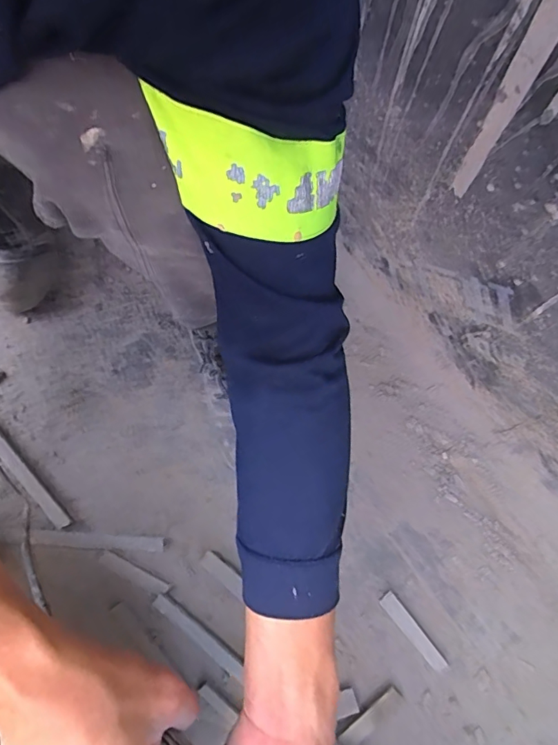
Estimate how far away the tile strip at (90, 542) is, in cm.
60.7
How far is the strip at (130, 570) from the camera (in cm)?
59.7
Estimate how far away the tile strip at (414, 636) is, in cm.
57.2
